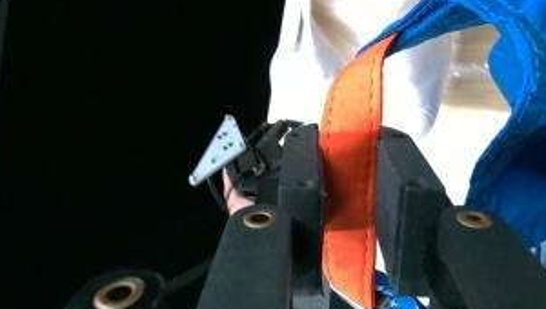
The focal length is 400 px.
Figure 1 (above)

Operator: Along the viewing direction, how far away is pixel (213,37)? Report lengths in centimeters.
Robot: 126.1 cm
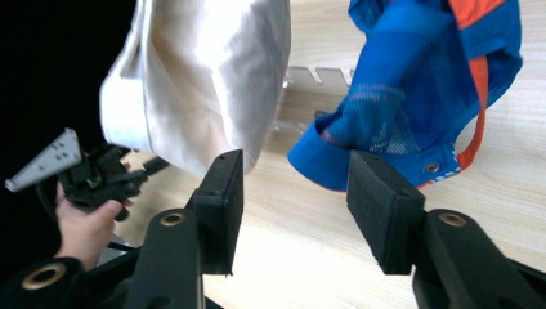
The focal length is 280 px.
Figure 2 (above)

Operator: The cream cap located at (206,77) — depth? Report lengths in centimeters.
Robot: 20.4 cm
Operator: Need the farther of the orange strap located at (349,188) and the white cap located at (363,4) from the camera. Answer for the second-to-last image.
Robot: the white cap
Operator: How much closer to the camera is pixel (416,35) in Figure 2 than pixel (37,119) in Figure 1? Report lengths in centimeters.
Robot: 91.4 cm
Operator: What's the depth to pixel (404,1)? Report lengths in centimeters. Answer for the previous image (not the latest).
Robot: 23.2 cm
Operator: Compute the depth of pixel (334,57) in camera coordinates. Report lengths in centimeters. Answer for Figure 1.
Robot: 25.6 cm
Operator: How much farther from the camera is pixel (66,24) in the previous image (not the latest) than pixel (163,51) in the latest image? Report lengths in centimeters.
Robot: 85.5 cm
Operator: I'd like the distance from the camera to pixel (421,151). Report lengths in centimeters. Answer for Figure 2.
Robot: 20.3 cm
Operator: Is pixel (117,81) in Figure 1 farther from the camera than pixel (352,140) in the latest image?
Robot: yep
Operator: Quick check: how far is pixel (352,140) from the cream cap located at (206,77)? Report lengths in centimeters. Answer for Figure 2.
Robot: 11.3 cm
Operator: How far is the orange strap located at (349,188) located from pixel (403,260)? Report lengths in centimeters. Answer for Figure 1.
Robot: 2.7 cm
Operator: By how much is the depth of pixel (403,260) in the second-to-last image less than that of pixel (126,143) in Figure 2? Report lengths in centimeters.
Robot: 13.6 cm
